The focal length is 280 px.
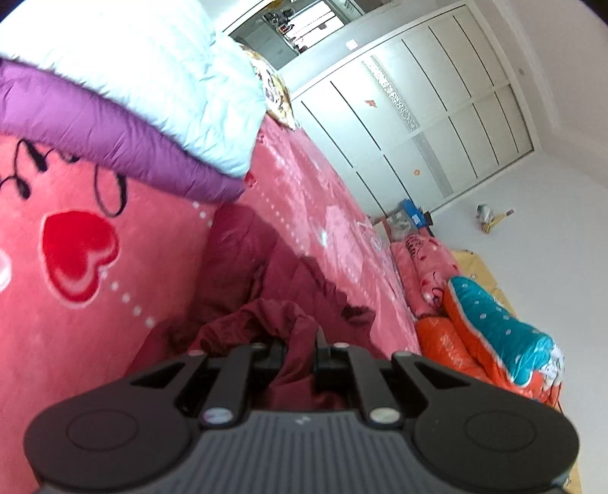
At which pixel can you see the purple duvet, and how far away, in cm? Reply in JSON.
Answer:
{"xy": [113, 129], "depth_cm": 19.8}

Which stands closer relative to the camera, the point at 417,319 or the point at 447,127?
the point at 417,319

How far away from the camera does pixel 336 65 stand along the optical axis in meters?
1.834

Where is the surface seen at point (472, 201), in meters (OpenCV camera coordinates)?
(1.631, -0.642, 2.297)

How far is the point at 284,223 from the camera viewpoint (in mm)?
543

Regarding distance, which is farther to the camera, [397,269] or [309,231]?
[397,269]

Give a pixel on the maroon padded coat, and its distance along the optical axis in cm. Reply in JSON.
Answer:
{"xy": [243, 258], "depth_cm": 30.0}

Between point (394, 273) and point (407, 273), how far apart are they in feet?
0.239

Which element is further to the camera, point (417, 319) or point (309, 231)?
point (417, 319)

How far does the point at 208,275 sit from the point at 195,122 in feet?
0.503

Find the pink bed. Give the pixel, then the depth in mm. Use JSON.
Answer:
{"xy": [76, 323], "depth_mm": 160}

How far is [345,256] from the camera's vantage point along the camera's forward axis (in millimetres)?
769

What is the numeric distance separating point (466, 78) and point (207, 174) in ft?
8.449

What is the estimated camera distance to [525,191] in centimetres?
188.3

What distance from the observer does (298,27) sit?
89.75 inches

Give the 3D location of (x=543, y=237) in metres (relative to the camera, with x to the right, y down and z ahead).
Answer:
(1.811, -0.230, 1.530)

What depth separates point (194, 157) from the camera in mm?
285

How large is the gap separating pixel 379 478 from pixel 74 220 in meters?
0.274

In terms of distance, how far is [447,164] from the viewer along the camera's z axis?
2.247 metres

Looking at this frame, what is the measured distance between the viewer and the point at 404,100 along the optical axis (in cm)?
193.1
